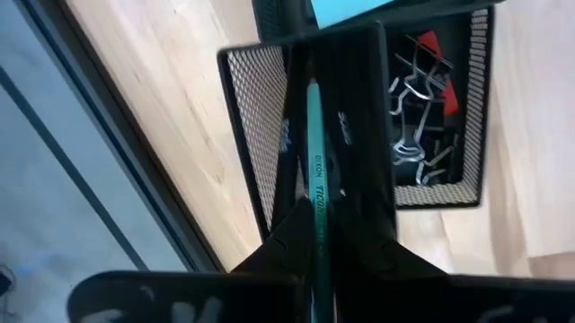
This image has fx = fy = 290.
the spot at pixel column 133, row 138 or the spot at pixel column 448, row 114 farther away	spot at pixel column 133, row 138
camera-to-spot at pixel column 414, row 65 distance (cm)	17.3
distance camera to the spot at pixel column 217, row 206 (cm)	25.7
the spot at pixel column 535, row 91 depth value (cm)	17.1
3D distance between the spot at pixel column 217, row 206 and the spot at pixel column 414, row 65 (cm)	18.8
